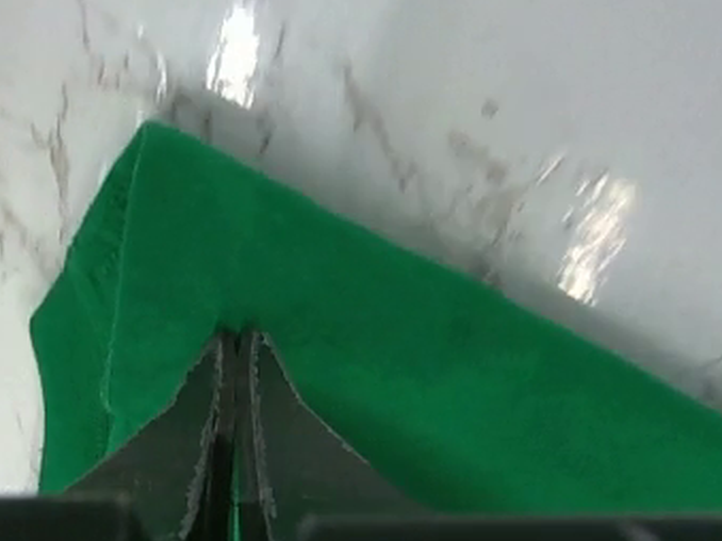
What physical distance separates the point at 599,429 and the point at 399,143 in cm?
7.9

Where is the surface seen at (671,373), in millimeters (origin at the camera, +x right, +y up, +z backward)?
(69, -23, -199)

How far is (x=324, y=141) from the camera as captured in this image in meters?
0.182

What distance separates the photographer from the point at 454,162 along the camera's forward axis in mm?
183

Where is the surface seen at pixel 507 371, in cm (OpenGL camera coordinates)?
(3.2, -2.3, -19.4)

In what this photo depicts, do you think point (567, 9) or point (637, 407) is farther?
point (637, 407)

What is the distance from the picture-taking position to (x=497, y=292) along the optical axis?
0.189m

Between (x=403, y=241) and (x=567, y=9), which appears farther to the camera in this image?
(x=403, y=241)

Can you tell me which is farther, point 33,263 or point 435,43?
point 33,263

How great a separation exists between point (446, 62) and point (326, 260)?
49 mm

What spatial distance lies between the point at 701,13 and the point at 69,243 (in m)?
0.145

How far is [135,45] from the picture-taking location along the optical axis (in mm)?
176

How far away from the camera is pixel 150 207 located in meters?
0.178

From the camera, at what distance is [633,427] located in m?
0.197

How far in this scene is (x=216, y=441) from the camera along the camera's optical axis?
0.095 metres

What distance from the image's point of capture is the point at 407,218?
18.8 centimetres

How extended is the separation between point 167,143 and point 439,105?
0.191ft

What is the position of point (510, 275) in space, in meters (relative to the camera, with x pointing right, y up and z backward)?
(0.033, -0.001, -0.192)

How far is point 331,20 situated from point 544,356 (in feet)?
0.285

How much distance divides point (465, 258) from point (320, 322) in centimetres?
3.5

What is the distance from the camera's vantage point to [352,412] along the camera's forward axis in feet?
0.649
